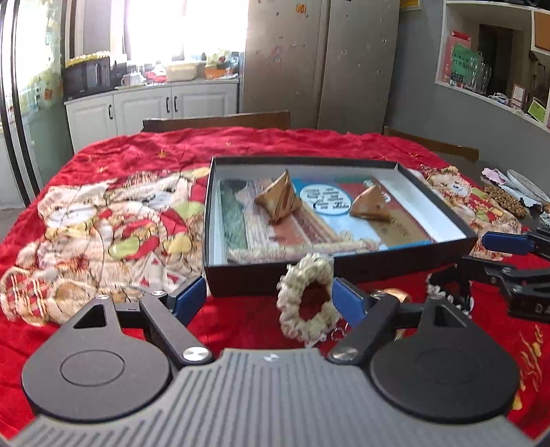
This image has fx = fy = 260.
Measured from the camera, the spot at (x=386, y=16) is 106.0 centimetres away.
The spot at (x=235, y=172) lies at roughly 37.0 centimetres from the camera.
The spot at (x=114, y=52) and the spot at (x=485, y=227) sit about 246.4 centimetres from each other.
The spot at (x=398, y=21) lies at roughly 113.9 centimetres from the camera.
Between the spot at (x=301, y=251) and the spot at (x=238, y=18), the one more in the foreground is the spot at (x=301, y=251).
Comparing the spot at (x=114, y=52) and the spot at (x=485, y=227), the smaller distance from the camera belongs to the spot at (x=485, y=227).
